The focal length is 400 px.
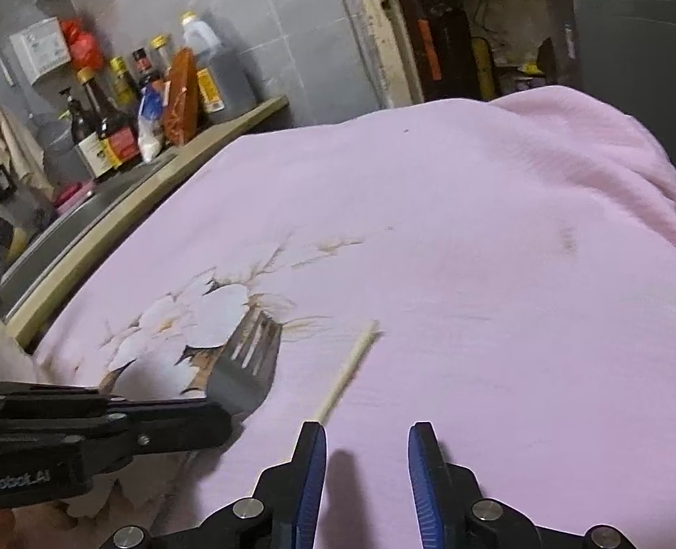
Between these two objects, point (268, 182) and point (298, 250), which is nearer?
point (298, 250)

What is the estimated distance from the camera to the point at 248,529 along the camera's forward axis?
0.219ft

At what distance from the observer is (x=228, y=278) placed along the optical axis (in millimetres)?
251

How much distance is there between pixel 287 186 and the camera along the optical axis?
1.075 feet

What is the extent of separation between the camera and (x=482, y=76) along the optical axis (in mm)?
1396

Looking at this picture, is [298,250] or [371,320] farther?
[298,250]

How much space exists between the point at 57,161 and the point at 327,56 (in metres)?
0.70

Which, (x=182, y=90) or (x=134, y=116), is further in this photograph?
(x=134, y=116)

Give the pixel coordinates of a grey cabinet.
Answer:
[651,48]

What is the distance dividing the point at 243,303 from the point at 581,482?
19.0cm

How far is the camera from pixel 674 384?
99 millimetres

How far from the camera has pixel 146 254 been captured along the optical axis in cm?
34.1

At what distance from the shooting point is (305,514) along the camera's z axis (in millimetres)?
77

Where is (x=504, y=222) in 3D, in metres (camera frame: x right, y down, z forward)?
(0.089, -0.030, 0.200)

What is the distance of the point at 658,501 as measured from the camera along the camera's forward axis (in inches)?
2.91

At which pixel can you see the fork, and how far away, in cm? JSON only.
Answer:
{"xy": [246, 365], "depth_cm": 16.9}

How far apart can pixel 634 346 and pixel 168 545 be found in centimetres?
16.1

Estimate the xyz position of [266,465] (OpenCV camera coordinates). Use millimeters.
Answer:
(-29, 73, 140)

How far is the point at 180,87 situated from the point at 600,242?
29.98 inches

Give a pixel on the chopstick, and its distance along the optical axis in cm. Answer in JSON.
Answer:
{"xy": [346, 371], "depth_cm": 16.0}
